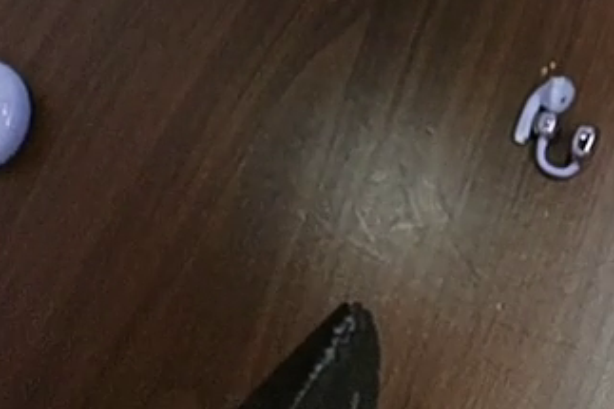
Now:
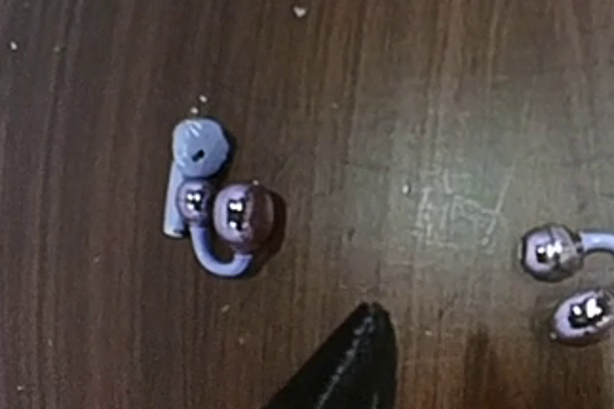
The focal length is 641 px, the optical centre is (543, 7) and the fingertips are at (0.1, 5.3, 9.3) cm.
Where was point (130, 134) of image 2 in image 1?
[492, 66]
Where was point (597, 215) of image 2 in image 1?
out of view
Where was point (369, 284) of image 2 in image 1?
out of view
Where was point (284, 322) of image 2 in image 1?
[578, 212]
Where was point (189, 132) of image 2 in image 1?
[560, 83]
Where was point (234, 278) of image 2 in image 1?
[556, 178]
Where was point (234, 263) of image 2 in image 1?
[567, 169]
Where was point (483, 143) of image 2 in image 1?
out of view
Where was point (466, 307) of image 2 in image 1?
out of view
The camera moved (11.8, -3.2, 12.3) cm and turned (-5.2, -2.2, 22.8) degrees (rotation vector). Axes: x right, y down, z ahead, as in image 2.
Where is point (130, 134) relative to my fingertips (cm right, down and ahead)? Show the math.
Match in image 1: (492, 66)
Lens distortion: too large to triangulate
Depth by eye ≈ 16.3 cm
Right of the camera ≈ -12.4 cm
Down from the camera ≈ 3.8 cm
From the fingertips = (right, down, depth) − fingertips = (-12.4, 3.8, 16.3) − (0.1, 5.3, 9.3) = (-12.5, -1.5, 7.0) cm
Would the fingertips close on that exact spot? no
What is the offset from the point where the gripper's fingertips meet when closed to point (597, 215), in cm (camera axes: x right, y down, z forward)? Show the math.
Match in image 1: out of view, so can't triangulate
Depth by eye ≈ 15.2 cm
Right of the camera ≈ 1.3 cm
Down from the camera ≈ 5.1 cm
From the fingertips = (right, down, depth) − fingertips = (1.3, 5.1, 15.2) − (0.1, 5.3, 9.3) = (1.2, -0.2, 5.9) cm
Would the fingertips close on that exact spot? no
